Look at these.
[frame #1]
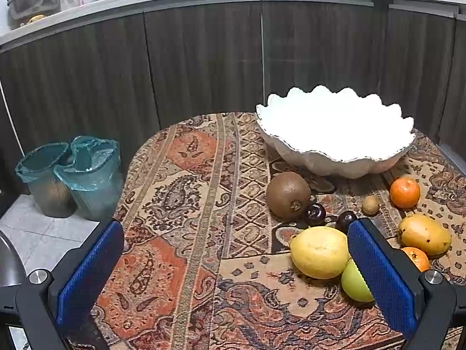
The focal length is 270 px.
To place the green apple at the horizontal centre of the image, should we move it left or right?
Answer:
left
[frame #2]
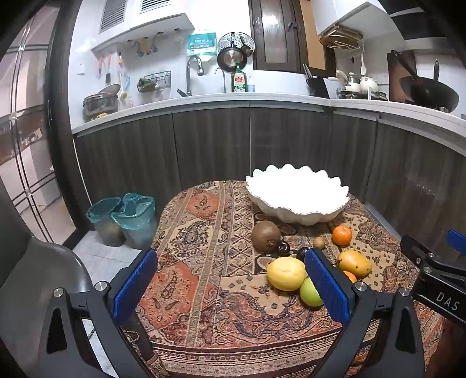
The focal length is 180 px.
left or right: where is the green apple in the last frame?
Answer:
right
